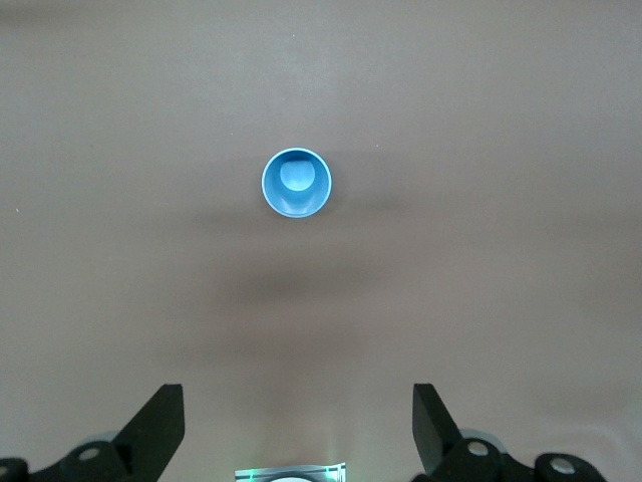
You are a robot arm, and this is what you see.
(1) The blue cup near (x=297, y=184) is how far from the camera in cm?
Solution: 52.9
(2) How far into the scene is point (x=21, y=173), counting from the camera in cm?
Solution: 50.6
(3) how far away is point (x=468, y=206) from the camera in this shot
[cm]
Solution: 56.1
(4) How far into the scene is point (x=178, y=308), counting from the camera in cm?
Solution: 57.5
